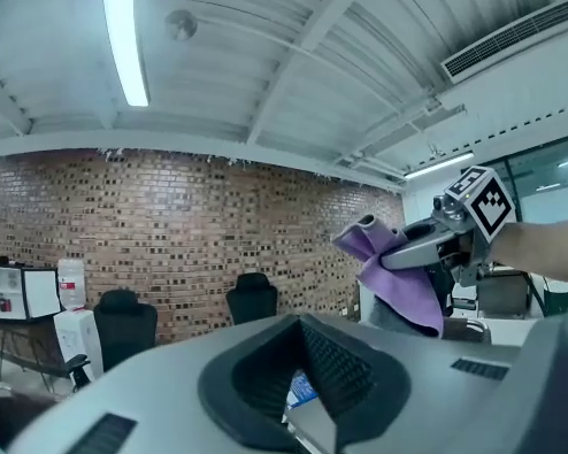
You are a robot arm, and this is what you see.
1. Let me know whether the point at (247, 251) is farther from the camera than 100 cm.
Yes.
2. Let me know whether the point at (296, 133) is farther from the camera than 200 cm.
Yes.
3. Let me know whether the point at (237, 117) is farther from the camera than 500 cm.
No.
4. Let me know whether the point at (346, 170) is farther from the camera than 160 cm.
Yes.
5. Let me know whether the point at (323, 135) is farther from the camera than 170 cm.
Yes.
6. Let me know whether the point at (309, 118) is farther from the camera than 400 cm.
No.
